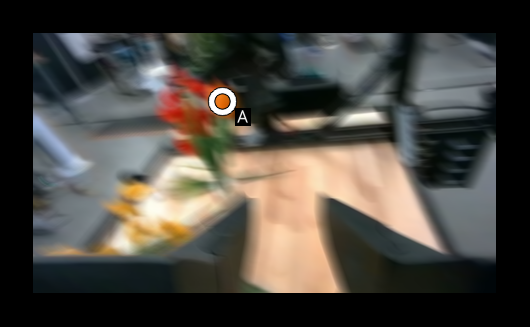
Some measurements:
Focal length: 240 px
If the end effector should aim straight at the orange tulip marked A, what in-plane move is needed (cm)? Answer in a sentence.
The alignment correction needed for the orange tulip marked A in the end effector's frame is 6.9 centimeters left and 2.8 centimeters up.
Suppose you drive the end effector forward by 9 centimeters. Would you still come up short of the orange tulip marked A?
Yep.
